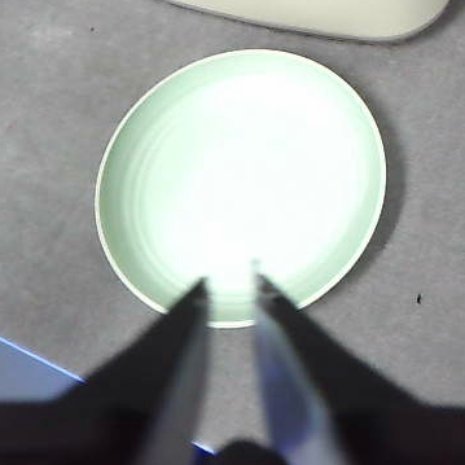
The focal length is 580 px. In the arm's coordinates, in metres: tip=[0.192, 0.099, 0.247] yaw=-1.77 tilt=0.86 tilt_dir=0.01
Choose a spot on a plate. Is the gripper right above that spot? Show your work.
Plate: pixel (242, 170)
Where the gripper would land: (324, 404)
Gap right in the picture: about -0.046 m
Gap up in the picture: about 0.154 m
Picture right, in the arm's axes = (cos(yaw), sin(yaw)) = (cos(-1.77), sin(-1.77)) = (-0.198, -0.980)
Picture up, in the arm's axes = (-sin(yaw), cos(yaw)) = (0.980, -0.198)
Move = gap right * picture right + gap up * picture up = -0.046 * (-0.198, -0.980) + 0.154 * (0.980, -0.198) = (0.160, 0.015) m
New position = tip + move = (0.192, 0.099) + (0.160, 0.015) = (0.352, 0.114) m
Length of the move = sqrt(0.160^2 + 0.015^2) = 0.161 m
Lined up (within 0.02 m)? 0.161 >= 0.02, so no
